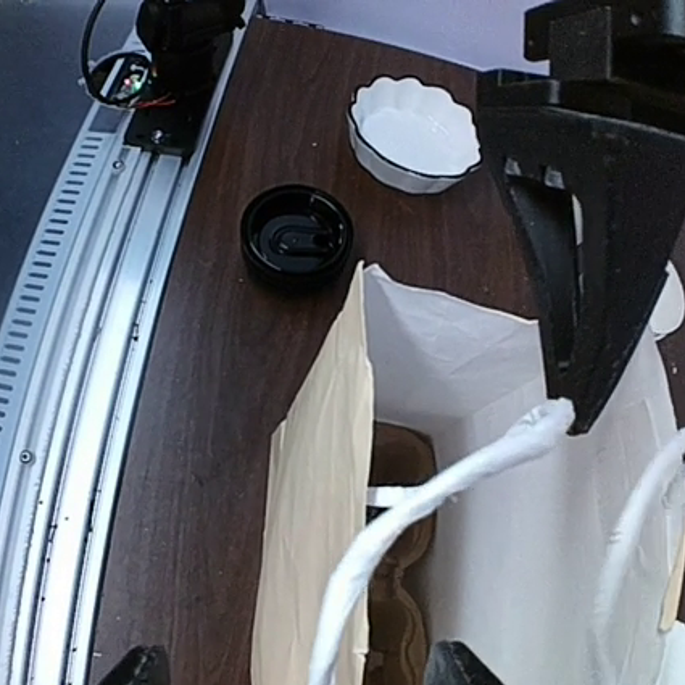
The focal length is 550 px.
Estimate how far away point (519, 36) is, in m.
0.576
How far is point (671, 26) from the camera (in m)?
0.063
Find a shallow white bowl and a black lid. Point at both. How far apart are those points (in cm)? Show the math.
Shallow white bowl: at (411, 132), depth ≈ 51.4 cm
Black lid: at (297, 229), depth ≈ 43.9 cm
Gap in the image plane ≈ 17.7 cm
Depth gap = 51.4 − 43.9 = 7.5 cm
Total distance = √(gap in the image plane² + depth gap²) = √(17.7² + 7.5²) = 19.2 cm
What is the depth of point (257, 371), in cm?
42.8
